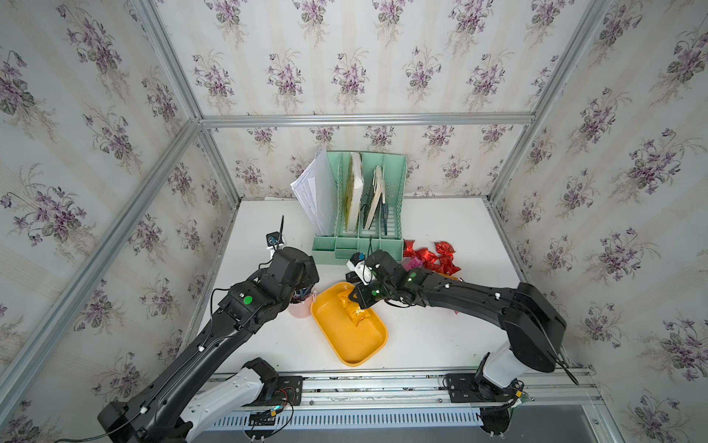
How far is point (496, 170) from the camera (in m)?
1.18
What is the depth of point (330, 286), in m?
0.89
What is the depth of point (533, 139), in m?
1.02
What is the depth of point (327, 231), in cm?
105.6
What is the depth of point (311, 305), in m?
0.84
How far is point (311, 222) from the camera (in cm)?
95.9
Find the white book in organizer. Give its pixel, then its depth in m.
(355, 180), 0.909 m
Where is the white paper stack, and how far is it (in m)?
(315, 187), 0.920 m
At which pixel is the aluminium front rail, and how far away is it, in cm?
(549, 386), 76.9 cm
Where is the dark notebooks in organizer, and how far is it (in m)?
(376, 196), 0.977 m
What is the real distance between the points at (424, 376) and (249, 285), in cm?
58.8
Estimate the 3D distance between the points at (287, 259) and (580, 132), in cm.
93.5
